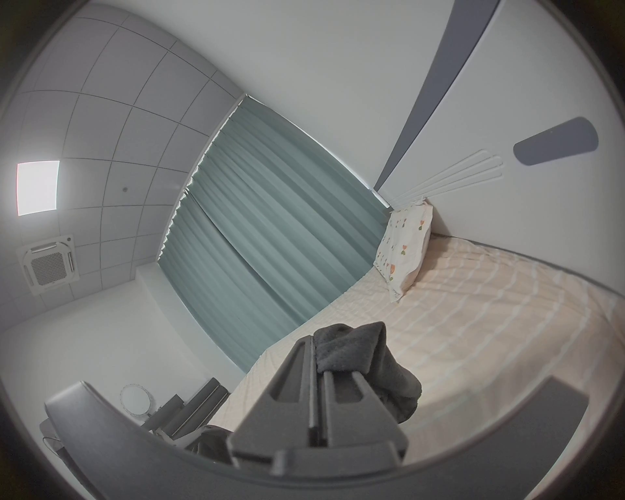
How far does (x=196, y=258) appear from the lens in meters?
2.27

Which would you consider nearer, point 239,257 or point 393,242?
point 393,242

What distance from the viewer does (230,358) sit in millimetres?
2469

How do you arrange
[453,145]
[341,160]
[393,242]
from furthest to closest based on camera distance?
[341,160] → [393,242] → [453,145]

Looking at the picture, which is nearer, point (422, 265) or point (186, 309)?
point (422, 265)

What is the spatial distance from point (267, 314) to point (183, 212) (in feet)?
6.65

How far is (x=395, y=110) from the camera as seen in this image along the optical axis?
0.32 metres

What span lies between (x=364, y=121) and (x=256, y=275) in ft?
6.30

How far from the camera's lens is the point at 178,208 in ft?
7.34

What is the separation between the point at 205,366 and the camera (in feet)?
6.93

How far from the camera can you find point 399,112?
31.1 cm

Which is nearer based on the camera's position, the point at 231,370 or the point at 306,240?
the point at 306,240

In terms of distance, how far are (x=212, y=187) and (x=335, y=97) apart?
2088mm

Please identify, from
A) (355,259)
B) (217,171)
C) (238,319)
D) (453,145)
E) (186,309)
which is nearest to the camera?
(453,145)

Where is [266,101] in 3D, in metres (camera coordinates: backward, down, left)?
(-1.411, -1.599, 0.491)

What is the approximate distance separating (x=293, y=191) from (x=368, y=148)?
45.44 inches

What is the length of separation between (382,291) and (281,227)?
1309mm

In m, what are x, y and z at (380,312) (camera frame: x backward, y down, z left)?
(-0.698, 0.278, -0.307)

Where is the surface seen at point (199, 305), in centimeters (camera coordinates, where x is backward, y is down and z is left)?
(-244.1, 92.2, 188.3)

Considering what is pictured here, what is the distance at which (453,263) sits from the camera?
51.0 cm

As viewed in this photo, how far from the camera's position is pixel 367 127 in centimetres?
51.9

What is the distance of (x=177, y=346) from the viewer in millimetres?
2188

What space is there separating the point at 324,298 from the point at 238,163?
1.91m
